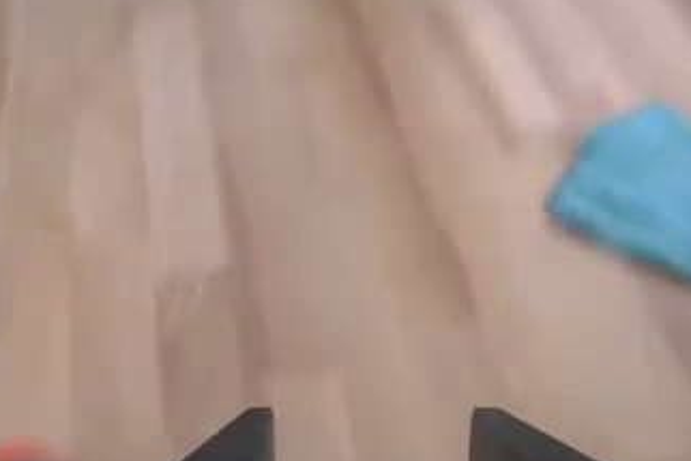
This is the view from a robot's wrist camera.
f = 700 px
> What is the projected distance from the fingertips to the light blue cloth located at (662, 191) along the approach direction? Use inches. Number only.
15.1
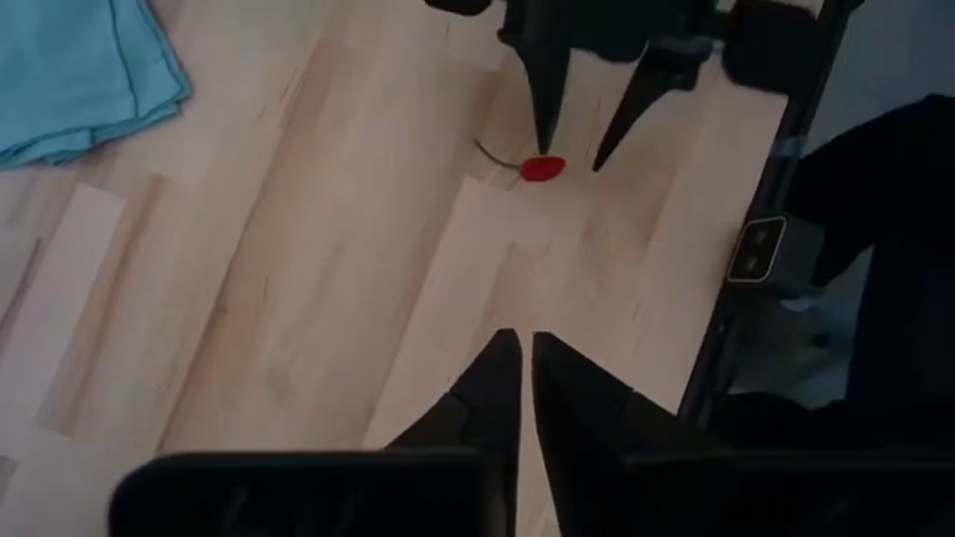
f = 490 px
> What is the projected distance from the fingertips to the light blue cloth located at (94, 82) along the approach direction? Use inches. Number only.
11.1
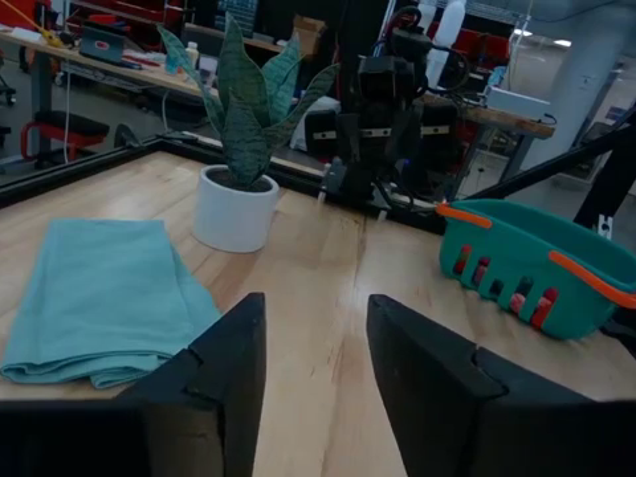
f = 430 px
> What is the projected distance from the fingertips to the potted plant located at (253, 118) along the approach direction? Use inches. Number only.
13.6
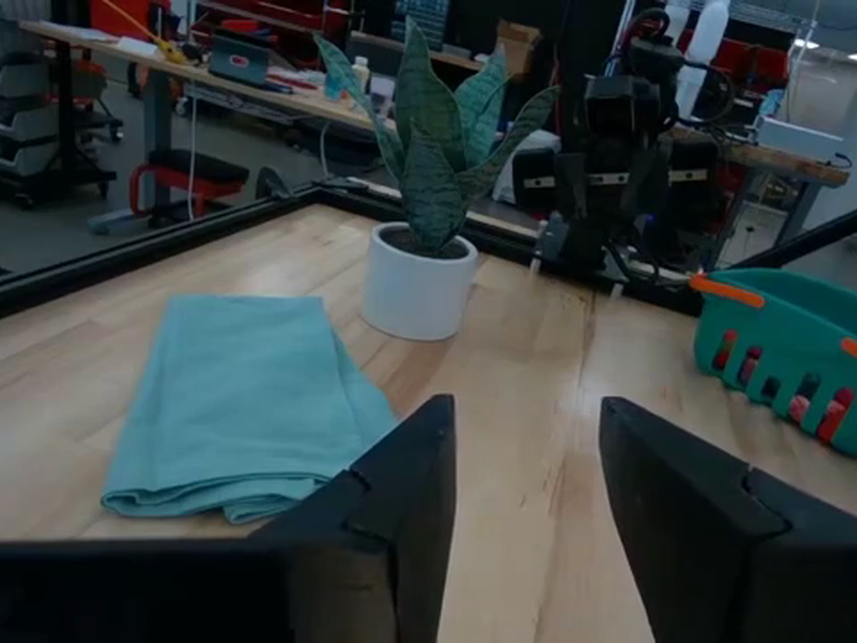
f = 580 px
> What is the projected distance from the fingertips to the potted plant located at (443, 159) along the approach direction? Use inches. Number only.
13.6
